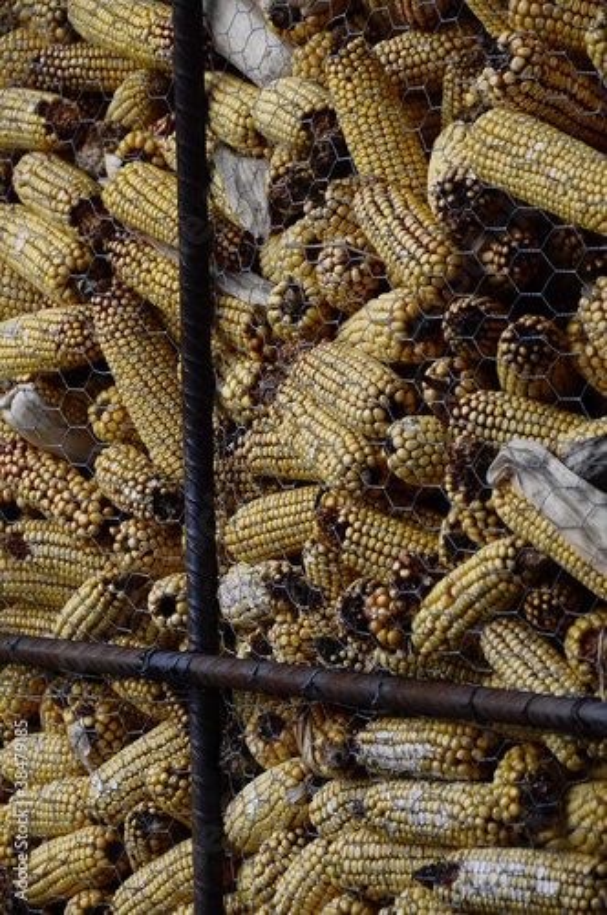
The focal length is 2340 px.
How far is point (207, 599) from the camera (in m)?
1.968
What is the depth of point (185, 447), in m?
1.964
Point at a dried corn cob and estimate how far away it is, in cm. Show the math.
Location: (143, 376)
Edges: (114, 284), (180, 480)
Span in pixels = sqrt((180 - 114)^2 + (480 - 284)^2) = 207 px
Physical span ≈ 18.0 cm
Distance = focal length * physical span / span in pixels = 2340 * 18.0 / 207 = 203.5 cm
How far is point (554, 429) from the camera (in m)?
1.710
